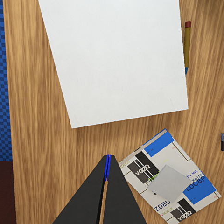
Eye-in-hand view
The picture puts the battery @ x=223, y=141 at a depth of 17.2 inches.
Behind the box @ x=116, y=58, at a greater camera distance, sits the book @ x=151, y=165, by 4.1 inches.
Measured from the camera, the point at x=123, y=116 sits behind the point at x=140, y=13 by 2.0 inches.
